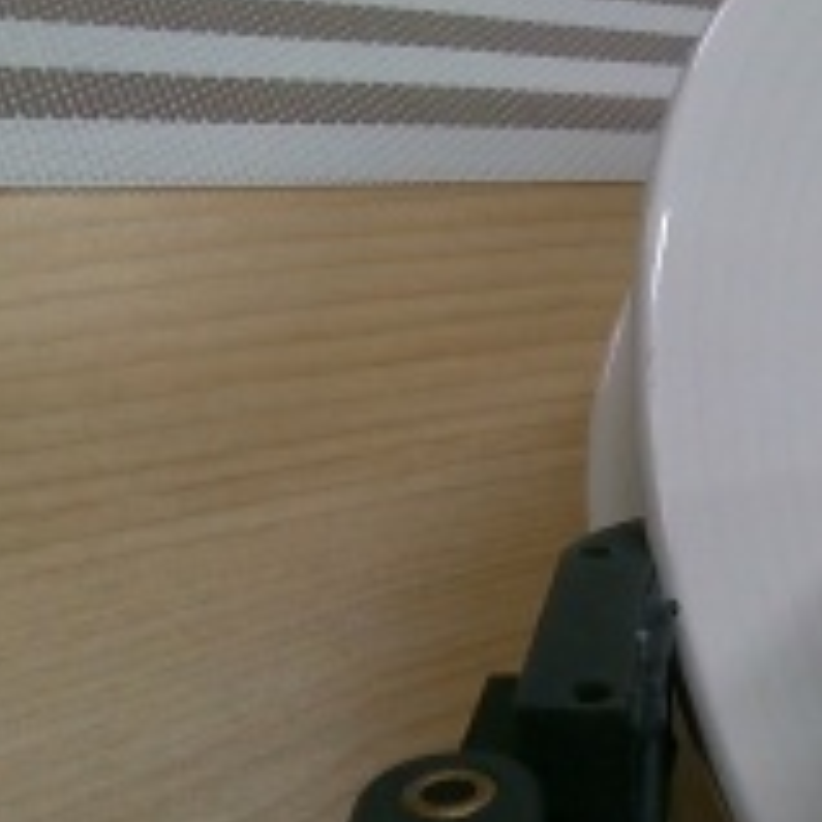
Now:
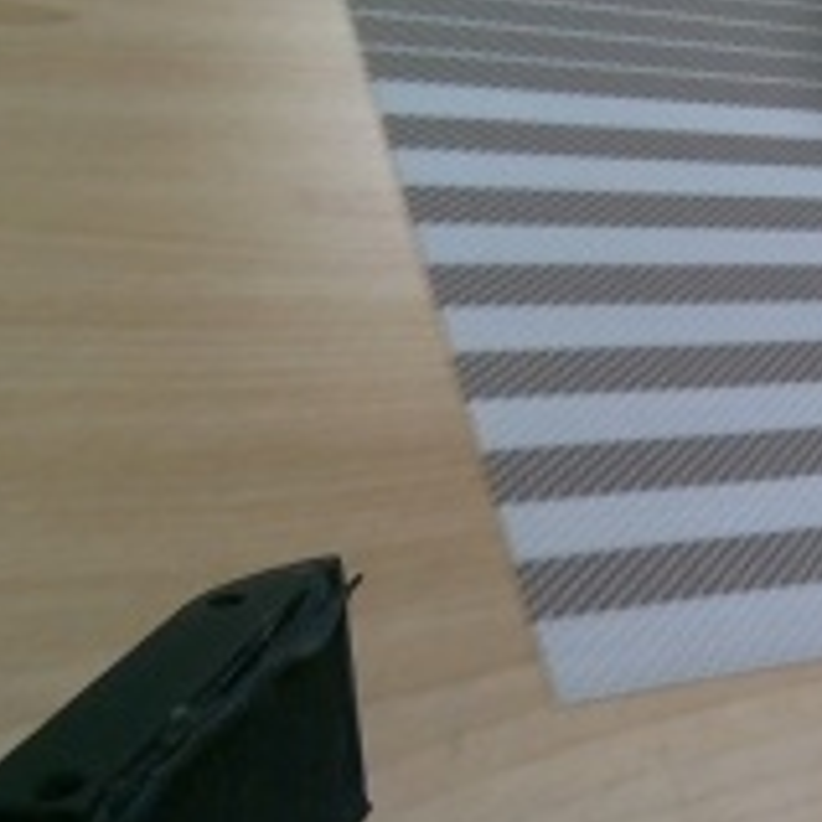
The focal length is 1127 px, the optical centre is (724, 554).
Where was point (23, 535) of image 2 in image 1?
out of view
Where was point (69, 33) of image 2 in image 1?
out of view
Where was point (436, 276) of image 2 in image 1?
out of view
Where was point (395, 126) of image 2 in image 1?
out of view
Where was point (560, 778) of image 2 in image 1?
out of view
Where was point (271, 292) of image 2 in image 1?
out of view
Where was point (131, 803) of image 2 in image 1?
on the gripper
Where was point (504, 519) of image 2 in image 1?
out of view
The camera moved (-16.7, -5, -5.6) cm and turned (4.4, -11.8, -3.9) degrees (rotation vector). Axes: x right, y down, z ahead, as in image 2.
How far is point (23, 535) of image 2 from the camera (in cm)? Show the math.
In image 1: out of view, so can't triangulate
Estimated depth ≈ 15.5 cm
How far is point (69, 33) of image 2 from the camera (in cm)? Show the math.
In image 1: out of view, so can't triangulate
Estimated depth ≈ 21.3 cm
